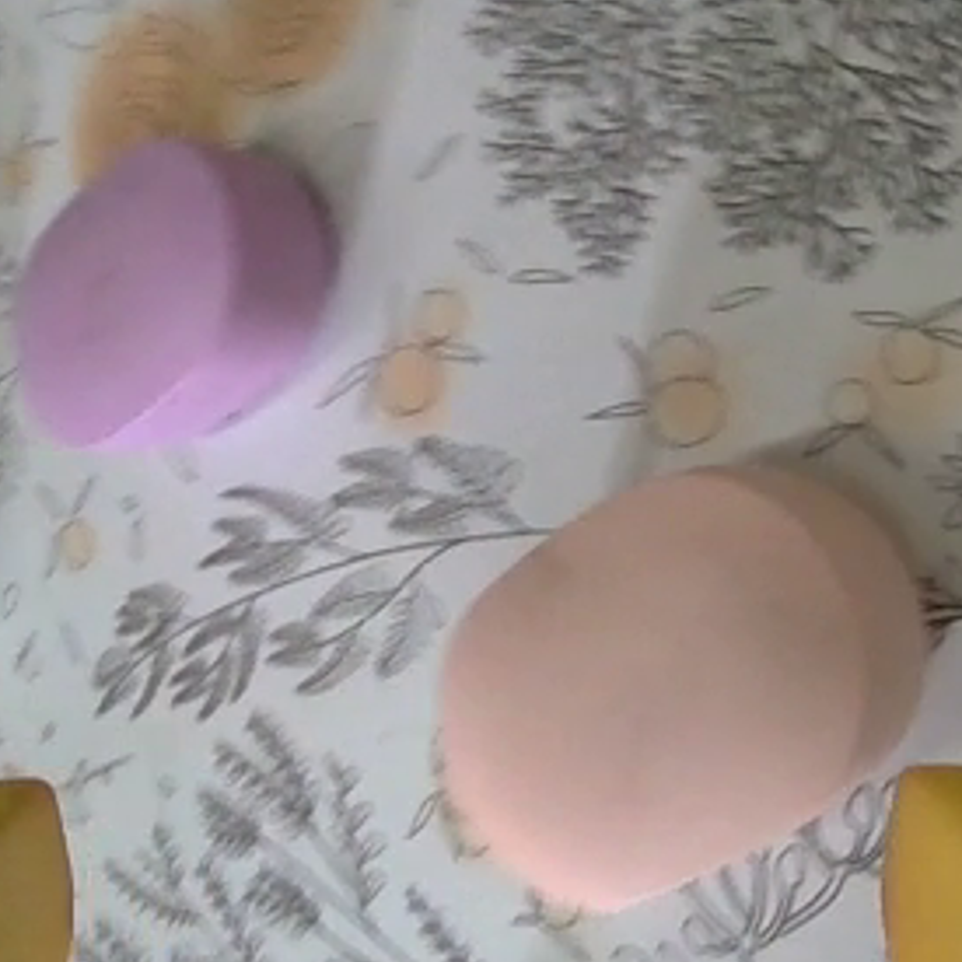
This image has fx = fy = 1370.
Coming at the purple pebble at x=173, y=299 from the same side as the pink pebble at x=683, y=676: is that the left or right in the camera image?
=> Right.
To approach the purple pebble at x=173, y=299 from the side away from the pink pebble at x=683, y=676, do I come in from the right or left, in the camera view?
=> Left.
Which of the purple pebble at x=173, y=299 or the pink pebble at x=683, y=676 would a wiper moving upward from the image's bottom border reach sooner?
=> The pink pebble.
